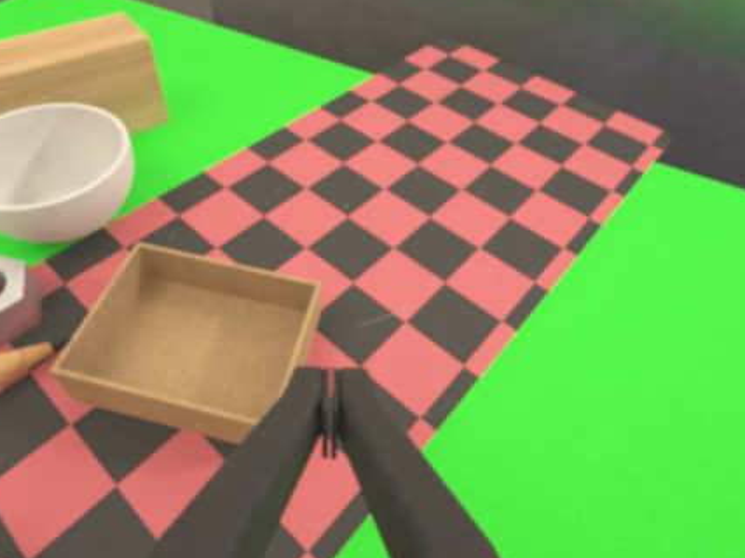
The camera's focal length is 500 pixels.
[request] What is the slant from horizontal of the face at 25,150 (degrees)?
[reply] 69 degrees
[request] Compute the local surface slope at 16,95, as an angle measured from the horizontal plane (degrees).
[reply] 90 degrees
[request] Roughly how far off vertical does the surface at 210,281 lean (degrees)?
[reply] 1 degree
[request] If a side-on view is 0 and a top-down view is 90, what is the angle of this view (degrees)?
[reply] 52 degrees
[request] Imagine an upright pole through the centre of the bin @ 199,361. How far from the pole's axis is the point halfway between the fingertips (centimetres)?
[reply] 7.3 cm
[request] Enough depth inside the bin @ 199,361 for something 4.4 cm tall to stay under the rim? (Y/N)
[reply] N
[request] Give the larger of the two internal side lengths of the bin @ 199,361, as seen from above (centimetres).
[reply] 8.8 cm
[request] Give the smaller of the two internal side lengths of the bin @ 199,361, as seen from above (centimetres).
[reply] 6.7 cm
